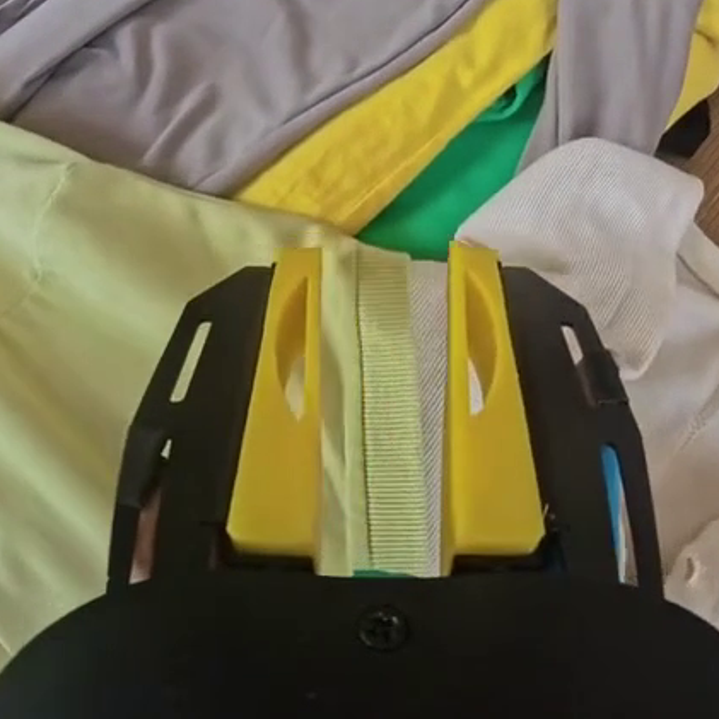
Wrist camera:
**What is the depth value of the spot at pixel (48, 446)? Tell me briefly.**
22 cm.

**What's the distance to the spot at pixel (610, 265) from the camera position? Tell me briefly.**
Close to 23 cm.

**Checking: how far is the spot at pixel (706, 130) from my camera right now? Tell me briefly.**
That's 30 cm.

**Is the spot at pixel (164, 151) less than 41 cm out from the lens?**
yes

**What depth would a depth sensor at the camera report for the spot at pixel (714, 216)? Tell me briefly.**
Somewhere near 30 cm.

**The spot at pixel (197, 115) is how far from the camera? Tell me briefly.**
Roughly 28 cm.

